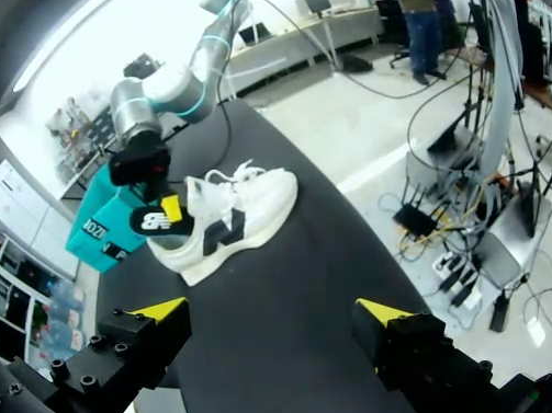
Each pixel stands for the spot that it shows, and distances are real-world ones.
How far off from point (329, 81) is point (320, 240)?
2.721 metres

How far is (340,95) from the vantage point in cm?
217.9

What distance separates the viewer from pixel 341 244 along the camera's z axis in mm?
344

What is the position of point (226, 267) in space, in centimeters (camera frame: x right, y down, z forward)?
(-8.9, 11.0, 40.0)

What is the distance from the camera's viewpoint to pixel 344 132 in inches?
69.75

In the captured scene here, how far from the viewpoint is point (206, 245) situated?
0.373 m

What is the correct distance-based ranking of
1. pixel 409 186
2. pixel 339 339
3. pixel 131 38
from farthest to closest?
1. pixel 131 38
2. pixel 409 186
3. pixel 339 339

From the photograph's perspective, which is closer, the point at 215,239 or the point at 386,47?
the point at 215,239

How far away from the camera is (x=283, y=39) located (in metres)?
2.708

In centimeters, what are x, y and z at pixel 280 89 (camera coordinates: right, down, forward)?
(6.4, -158.5, 284.8)

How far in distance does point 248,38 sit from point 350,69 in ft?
4.404

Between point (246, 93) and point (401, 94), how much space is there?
7.075 feet

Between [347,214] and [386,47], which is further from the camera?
[386,47]

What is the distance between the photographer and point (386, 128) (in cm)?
160.9

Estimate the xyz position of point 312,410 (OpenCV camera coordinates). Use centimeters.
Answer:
(4.7, 25.6, 20.5)

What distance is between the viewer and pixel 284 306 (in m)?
0.317

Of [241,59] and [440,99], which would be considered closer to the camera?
[440,99]

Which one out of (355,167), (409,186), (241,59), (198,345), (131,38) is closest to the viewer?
(198,345)

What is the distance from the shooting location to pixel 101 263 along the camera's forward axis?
525 millimetres

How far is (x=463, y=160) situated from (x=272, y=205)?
1.003 m

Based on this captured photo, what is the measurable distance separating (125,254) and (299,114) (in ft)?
6.828

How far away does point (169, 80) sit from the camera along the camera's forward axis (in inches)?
14.56
